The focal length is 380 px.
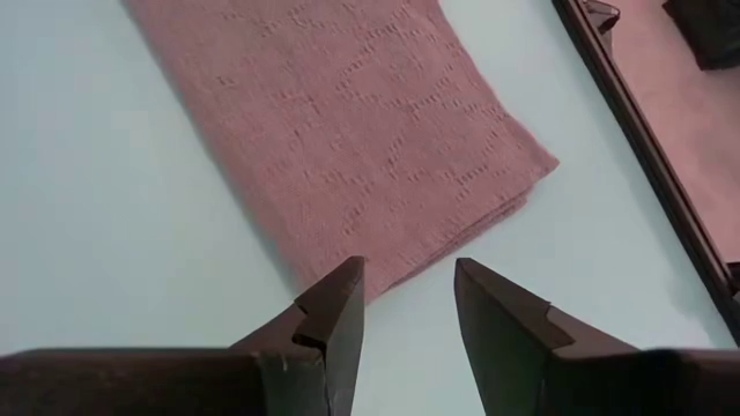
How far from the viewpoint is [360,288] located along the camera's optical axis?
0.087 metres

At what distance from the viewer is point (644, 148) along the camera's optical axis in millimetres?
400

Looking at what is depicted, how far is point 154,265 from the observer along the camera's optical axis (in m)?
0.228

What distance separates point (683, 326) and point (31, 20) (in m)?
0.591

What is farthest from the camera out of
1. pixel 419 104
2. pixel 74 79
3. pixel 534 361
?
pixel 419 104

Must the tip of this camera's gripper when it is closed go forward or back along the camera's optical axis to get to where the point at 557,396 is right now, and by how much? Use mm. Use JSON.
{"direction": "back", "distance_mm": 53}

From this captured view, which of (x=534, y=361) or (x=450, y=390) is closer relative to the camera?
(x=534, y=361)

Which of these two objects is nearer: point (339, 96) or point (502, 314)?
point (502, 314)

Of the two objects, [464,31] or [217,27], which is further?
[464,31]

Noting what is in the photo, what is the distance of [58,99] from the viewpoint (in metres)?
0.240

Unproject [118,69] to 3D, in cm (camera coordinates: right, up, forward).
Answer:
(-17.9, 9.8, 25.7)

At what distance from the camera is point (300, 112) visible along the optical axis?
0.282 meters

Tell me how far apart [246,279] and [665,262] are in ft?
1.310

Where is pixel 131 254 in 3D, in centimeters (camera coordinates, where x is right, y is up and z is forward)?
(-15.0, -2.8, 22.6)

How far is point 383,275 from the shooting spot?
0.263 m

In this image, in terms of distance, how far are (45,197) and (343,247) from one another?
187mm

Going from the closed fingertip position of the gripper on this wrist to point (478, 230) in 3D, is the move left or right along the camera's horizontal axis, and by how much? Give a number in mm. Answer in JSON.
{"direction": "right", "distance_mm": 76}

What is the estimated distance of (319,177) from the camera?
0.905 feet

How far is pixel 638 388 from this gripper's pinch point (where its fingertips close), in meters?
0.070

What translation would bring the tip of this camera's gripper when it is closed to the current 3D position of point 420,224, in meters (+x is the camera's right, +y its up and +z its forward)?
(0.025, 0.006, 0.177)

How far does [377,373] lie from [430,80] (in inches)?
9.77

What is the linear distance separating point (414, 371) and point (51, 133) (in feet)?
0.942

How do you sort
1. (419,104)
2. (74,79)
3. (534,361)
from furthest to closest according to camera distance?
1. (419,104)
2. (74,79)
3. (534,361)

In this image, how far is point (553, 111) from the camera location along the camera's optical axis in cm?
38.5

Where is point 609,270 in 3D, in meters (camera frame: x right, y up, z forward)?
(0.221, -0.058, 0.344)

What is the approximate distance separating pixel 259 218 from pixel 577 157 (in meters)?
0.317

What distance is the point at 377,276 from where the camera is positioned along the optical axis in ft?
0.858
